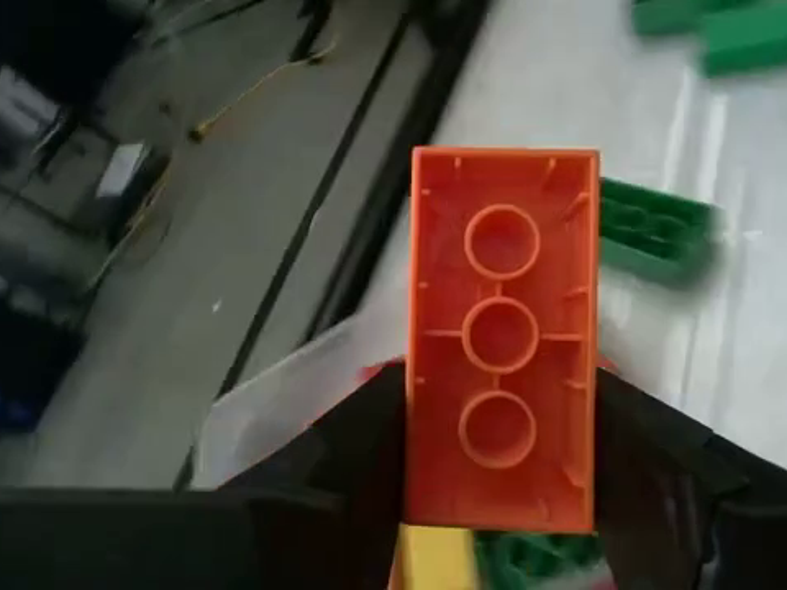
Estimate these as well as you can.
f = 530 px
<question>To bring the long orange brick near 502,338 toward the green block near 655,225, should the gripper drag it leftward in the image?</question>
<answer>no</answer>
<question>Would the long orange brick near 502,338 need a longer hook than the green block near 655,225 to pull it in to the camera?</question>
<answer>no</answer>
<question>If you push the green block near 655,225 toward the centre of the photo, on which side of it are you, right or left?</question>
<answer>right</answer>
<question>If you pan a magnifier upward starting at the photo's bottom edge, which of the long orange brick near 502,338 or the green block near 655,225 does it pass over first?</question>
<answer>the long orange brick</answer>
